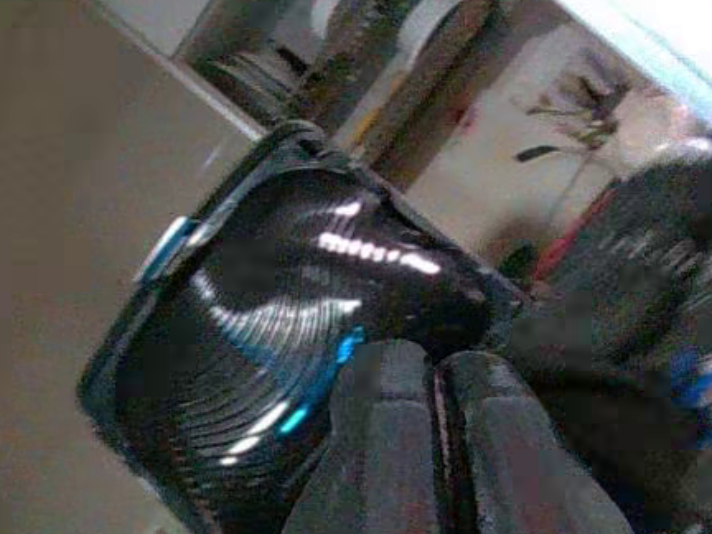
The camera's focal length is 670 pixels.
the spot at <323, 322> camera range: 84.4 centimetres.
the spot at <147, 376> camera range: 93.9 centimetres.
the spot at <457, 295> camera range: 79.8 centimetres.
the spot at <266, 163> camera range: 91.0 centimetres.
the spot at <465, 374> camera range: 8.5 centimetres.
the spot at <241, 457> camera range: 84.9 centimetres.
